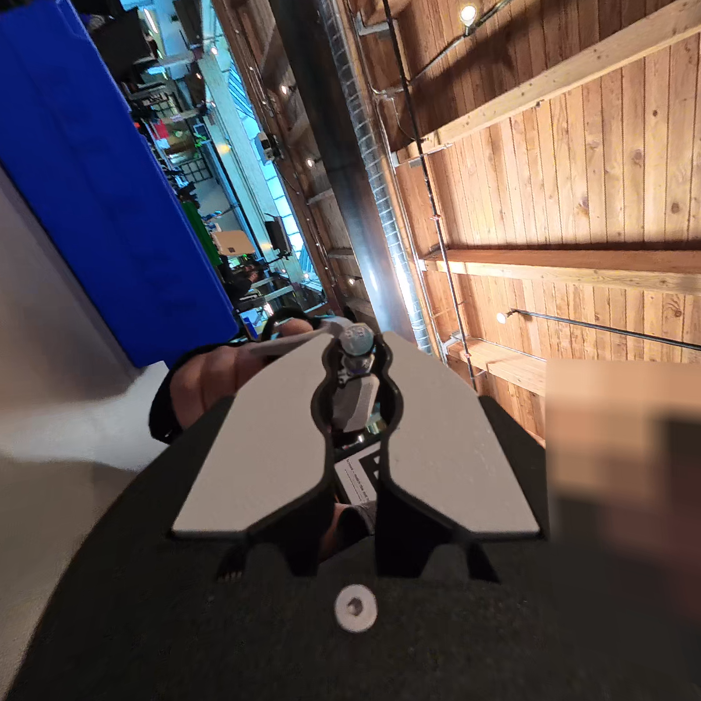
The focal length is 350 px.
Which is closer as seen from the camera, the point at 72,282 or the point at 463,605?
the point at 463,605

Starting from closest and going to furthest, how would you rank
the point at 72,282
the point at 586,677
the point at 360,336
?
the point at 586,677 < the point at 360,336 < the point at 72,282

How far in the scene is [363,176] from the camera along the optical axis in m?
4.281

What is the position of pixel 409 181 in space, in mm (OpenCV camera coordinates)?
(714, -2023, 4305)

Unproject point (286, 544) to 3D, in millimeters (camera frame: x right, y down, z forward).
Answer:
(-12, 38, 68)

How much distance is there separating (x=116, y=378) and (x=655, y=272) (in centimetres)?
276.0

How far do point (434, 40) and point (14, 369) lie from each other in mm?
4388

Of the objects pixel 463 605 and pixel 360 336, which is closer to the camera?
pixel 463 605

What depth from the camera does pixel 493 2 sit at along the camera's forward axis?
2.718 m

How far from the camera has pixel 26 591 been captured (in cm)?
13.0

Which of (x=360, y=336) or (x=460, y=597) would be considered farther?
(x=360, y=336)

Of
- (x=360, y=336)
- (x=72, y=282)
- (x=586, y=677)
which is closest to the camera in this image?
(x=586, y=677)

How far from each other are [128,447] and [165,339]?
0.121 m

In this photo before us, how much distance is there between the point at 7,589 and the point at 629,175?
10.632 ft

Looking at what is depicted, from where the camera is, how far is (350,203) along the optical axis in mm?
4395

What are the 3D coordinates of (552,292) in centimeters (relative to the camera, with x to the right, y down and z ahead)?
(191.9, -54.4, 331.0)

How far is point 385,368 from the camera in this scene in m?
0.106

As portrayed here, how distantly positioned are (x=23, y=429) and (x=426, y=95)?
179.43 inches

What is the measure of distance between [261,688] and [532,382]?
3.988 m

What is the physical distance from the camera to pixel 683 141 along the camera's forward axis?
6.655 feet

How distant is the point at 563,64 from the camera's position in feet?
6.885

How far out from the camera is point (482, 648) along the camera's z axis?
0.043m

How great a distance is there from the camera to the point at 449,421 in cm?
8.5
